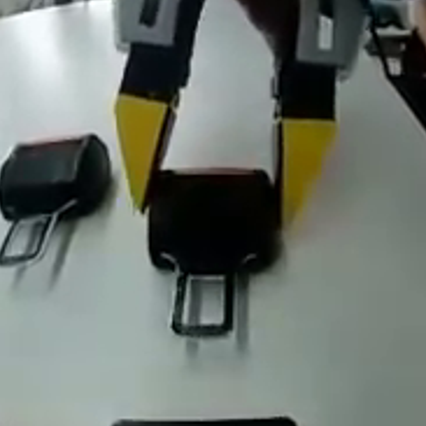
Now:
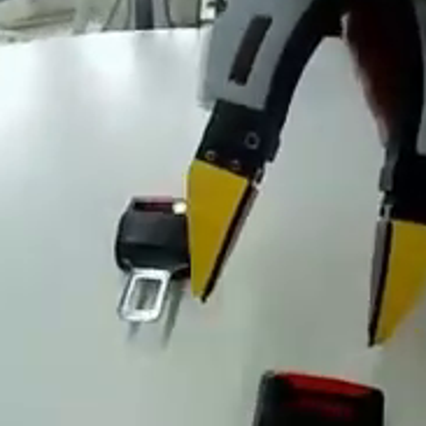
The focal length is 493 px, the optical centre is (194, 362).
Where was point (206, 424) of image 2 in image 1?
[98, 368]
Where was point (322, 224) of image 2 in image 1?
[232, 148]
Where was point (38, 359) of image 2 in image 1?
out of view
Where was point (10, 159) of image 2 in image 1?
out of view
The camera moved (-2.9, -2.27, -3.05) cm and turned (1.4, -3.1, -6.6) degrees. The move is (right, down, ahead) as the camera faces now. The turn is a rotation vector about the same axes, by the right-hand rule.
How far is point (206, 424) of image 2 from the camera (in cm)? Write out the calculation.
Match in image 1: (98, 368)
Lens distortion: small
Without the rotation = (98, 368) rotated by (-1.4, 3.1, 6.6) degrees = (125, 370)
Shift in x = 125 - 206 = -81 px
Pixels from centre = 125 - 194 = -69 px
Depth = (focal length × move right - pixels from centre × move ahead) / shift = (493 × (-2.9) - (-69) × (-3.05)) / (-81) = (-1429.7 - 210.45) / (-81) = -1640.15 / (-81) = 20.2 cm
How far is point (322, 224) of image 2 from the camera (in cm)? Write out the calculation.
Match in image 1: (232, 148)
Lens distortion: too large to triangulate
Depth ≈ 27.6 cm
